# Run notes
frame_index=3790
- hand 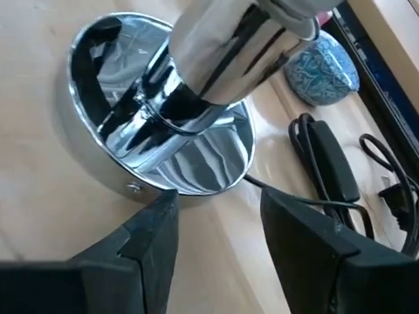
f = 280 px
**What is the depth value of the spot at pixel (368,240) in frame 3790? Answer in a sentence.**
Relative to the camera, the spot at pixel (368,240) in frame 3790 sits at a depth of 2.6 inches.

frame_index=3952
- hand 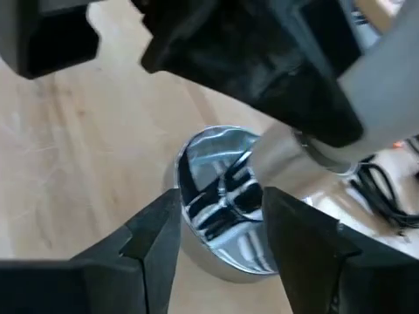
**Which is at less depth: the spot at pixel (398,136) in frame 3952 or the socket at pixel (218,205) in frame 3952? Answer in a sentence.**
Checking the spot at pixel (398,136) in frame 3952 against the socket at pixel (218,205) in frame 3952, the one with less depth is the spot at pixel (398,136) in frame 3952.

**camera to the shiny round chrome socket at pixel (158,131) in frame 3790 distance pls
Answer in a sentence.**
The shiny round chrome socket at pixel (158,131) in frame 3790 is at a depth of 4.2 inches.

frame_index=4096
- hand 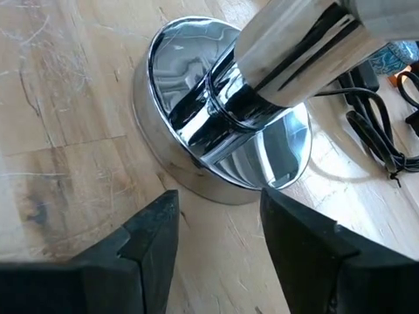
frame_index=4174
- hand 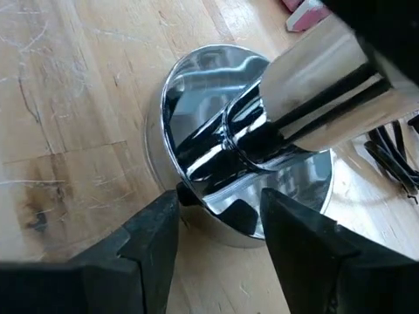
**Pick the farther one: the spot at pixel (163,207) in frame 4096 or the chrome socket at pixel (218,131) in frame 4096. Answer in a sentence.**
Out of the spot at pixel (163,207) in frame 4096 and the chrome socket at pixel (218,131) in frame 4096, the one further from the camera is the chrome socket at pixel (218,131) in frame 4096.

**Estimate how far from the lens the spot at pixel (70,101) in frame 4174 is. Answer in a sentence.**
The camera depth at the spot at pixel (70,101) in frame 4174 is 4.4 inches.

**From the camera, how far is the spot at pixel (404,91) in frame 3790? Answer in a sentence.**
The distance between the camera and the spot at pixel (404,91) in frame 3790 comes out to 15.1 inches.

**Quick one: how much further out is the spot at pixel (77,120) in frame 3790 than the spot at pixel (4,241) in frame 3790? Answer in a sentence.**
The depth of the spot at pixel (77,120) in frame 3790 exceeds that of the spot at pixel (4,241) in frame 3790 by 0.9 inches.

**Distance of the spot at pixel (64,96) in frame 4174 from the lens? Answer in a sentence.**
Relative to the camera, the spot at pixel (64,96) in frame 4174 sits at a depth of 4.4 inches.

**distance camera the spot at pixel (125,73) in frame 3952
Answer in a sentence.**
The range from the camera to the spot at pixel (125,73) in frame 3952 is 9.2 inches.

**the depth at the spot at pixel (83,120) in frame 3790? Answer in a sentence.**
The distance between the camera and the spot at pixel (83,120) in frame 3790 comes out to 4.2 inches.

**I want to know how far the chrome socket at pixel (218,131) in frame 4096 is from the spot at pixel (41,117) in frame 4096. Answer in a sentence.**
As the crow flies, the chrome socket at pixel (218,131) in frame 4096 to the spot at pixel (41,117) in frame 4096 is 2.6 inches.

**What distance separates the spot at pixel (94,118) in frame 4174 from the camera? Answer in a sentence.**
The camera is separated from the spot at pixel (94,118) in frame 4174 by 4.5 inches.

